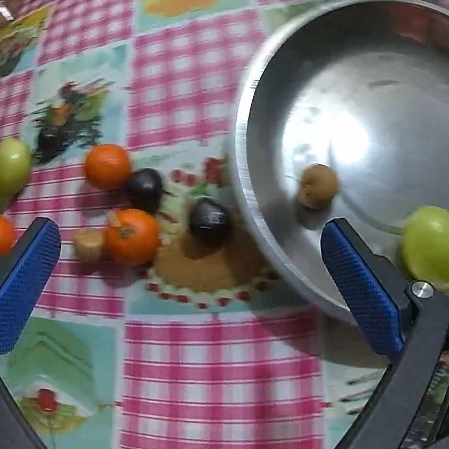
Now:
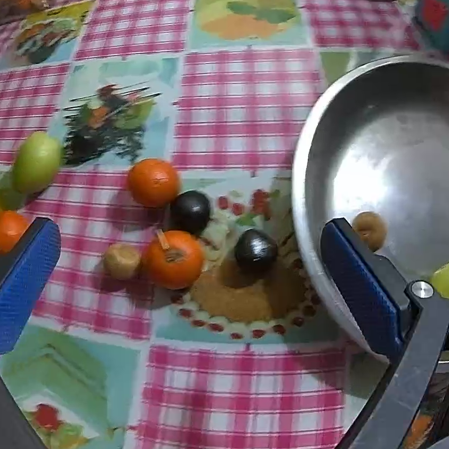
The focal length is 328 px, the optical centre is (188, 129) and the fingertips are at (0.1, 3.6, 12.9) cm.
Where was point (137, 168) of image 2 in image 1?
[91, 155]
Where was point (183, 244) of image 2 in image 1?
[133, 220]
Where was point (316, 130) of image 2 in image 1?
[255, 92]
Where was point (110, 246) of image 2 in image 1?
[77, 232]
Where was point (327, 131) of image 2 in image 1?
[268, 91]
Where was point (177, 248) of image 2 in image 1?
[128, 225]
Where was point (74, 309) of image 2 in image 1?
[58, 296]
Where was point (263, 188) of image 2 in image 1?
[214, 156]
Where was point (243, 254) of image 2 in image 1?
[197, 224]
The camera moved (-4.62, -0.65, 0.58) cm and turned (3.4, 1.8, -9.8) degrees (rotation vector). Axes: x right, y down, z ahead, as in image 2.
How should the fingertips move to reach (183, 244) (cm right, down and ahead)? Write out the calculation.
Same point in image 1: (133, 220)
Lens distortion: small
Corrected for the turn = (133, 220) rotated by (-3.4, -1.8, 9.8) degrees = (105, 230)
Disparity in x = 105 − 183 = -78 px
Pixels from centre = 105 − 188 = -83 px
Depth = (focal length × move right − pixels from centre × move ahead) / disparity = (328 × (-4.62) − (-83) × 0.58) / (-78) = (-1515.36 − (-48.14)) / (-78) = -1467.22 / (-78) = 18.8 cm
Right of the camera ≈ -0.3 cm
Down from the camera ≈ 6.9 cm
From the fingertips = (right, down, depth) − fingertips = (-0.3, 6.9, 18.8) − (0.1, 3.6, 12.9) = (-0.4, 3.3, 5.9) cm
Between the fingers? no
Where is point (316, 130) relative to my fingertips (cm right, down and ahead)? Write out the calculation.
Same point in image 1: (255, 92)
Lens distortion: too large to triangulate
Depth ≈ 20.5 cm
Right of the camera ≈ 8.4 cm
Down from the camera ≈ 0.1 cm
From the fingertips = (right, down, depth) − fingertips = (8.4, 0.1, 20.5) − (0.1, 3.6, 12.9) = (8.3, -3.5, 7.6) cm
Between the fingers? no
